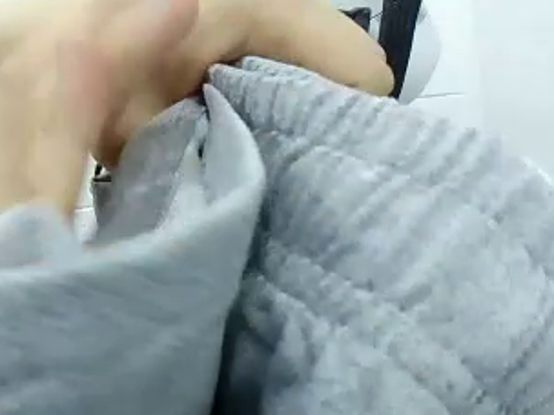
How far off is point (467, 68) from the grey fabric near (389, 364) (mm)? approx. 1725 millimetres
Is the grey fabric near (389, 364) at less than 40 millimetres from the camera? no
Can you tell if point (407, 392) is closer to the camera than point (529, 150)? yes
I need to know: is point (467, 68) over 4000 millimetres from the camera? no
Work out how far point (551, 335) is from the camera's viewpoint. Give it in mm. approx. 82 millimetres
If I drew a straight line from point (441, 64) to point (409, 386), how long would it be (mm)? approx. 1702 millimetres
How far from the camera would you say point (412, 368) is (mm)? approx. 82 millimetres
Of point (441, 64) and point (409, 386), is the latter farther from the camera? no
